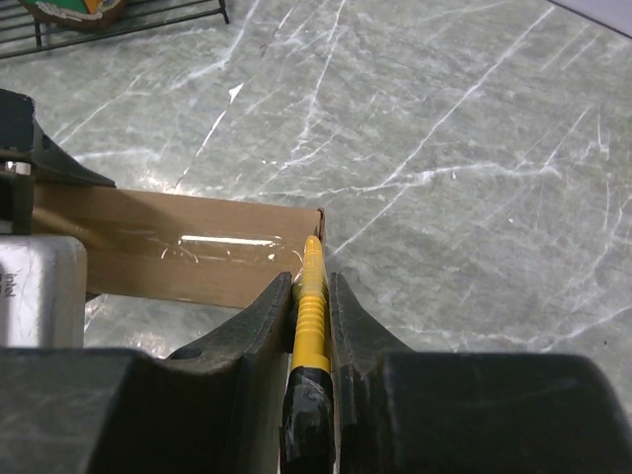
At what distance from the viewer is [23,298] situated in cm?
9.4

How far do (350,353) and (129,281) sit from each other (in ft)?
0.601

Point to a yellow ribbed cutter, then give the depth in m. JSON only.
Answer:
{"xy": [311, 306], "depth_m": 0.118}

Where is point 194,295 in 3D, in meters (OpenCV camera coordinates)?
(-0.073, 0.034, 0.218)

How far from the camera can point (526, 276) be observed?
40.5 centimetres

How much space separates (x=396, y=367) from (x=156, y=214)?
0.218 m

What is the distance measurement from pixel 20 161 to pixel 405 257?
332 millimetres

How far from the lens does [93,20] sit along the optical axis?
0.418 m

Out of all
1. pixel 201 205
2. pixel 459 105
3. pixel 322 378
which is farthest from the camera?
pixel 459 105

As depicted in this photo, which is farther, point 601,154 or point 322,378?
point 601,154

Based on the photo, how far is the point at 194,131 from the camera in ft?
1.407

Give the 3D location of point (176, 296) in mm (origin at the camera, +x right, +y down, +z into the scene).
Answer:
(-83, 35, 218)

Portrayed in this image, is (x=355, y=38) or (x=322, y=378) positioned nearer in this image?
(x=322, y=378)

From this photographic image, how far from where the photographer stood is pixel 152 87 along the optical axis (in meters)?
0.438

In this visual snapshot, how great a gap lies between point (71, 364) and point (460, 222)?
0.417 m

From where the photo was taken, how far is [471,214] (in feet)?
1.365

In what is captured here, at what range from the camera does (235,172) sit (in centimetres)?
42.1

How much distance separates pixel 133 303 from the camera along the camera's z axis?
0.394m
